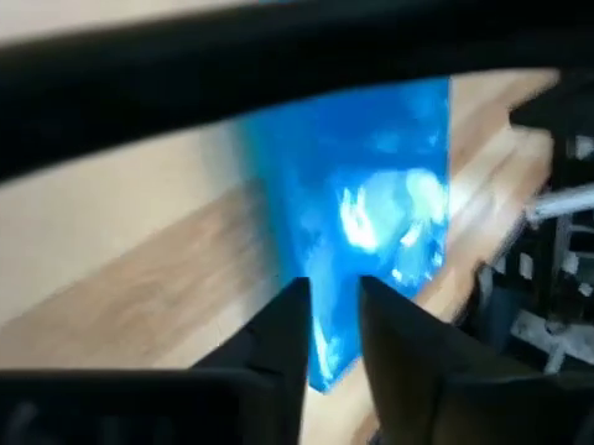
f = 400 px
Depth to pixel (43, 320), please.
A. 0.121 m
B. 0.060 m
A.
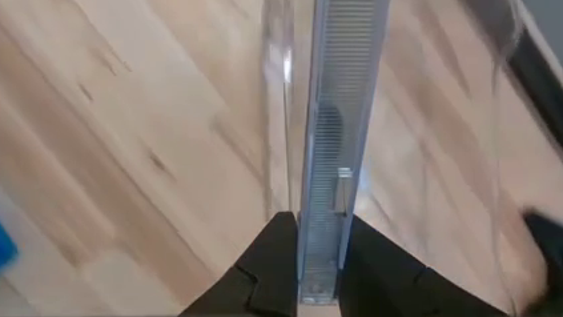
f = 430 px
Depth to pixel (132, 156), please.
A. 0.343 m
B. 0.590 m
A.
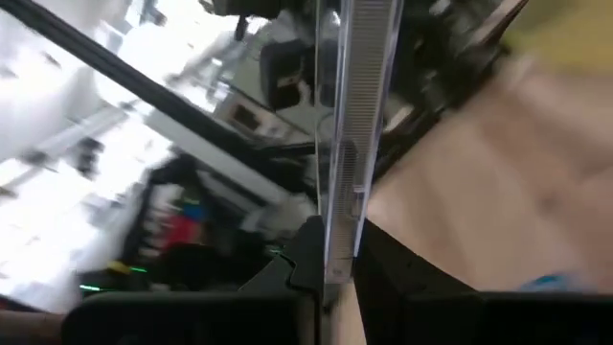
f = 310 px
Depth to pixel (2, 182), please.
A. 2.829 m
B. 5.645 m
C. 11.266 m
A.
